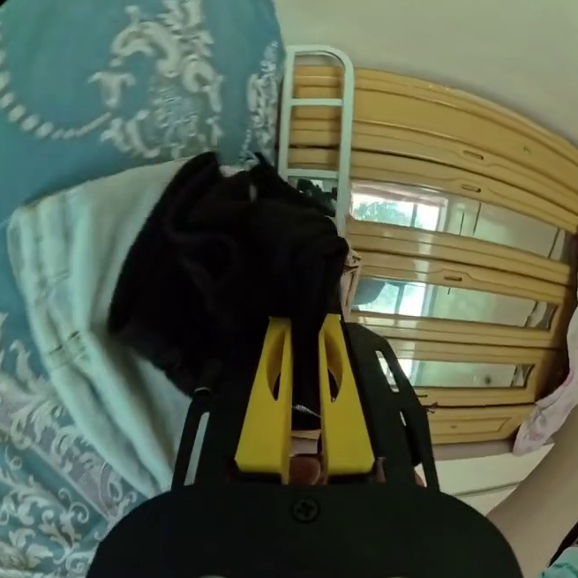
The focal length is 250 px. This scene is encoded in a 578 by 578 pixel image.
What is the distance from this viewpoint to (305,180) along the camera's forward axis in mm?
856

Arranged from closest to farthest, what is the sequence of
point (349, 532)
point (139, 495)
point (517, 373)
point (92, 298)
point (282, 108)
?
1. point (349, 532)
2. point (92, 298)
3. point (139, 495)
4. point (282, 108)
5. point (517, 373)

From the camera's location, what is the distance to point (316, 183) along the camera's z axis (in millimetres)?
852

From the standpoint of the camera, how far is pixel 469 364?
3.541 ft

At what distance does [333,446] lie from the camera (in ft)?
0.199

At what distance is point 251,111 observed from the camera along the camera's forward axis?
543mm

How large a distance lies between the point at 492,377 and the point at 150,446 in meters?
1.630

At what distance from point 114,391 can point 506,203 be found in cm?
125.2

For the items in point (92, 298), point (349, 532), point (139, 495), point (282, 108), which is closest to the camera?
point (349, 532)

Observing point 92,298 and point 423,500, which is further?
point 92,298

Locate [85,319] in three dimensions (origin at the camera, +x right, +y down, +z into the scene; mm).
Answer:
(-162, 18, 157)

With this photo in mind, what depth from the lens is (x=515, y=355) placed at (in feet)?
3.251

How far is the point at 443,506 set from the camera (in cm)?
3.6

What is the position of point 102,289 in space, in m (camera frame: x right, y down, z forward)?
(-0.150, -0.005, 0.169)

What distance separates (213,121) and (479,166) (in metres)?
0.907

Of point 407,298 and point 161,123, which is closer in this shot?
point 161,123

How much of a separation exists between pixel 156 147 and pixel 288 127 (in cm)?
64.9

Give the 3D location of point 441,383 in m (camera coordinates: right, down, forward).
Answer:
(0.854, 0.505, 1.148)

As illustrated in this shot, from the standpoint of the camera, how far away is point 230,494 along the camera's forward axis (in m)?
0.044

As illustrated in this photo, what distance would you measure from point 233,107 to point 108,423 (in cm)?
58.2

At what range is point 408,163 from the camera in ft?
2.525

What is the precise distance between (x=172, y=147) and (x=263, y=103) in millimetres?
456

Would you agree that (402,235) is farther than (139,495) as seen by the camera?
Yes
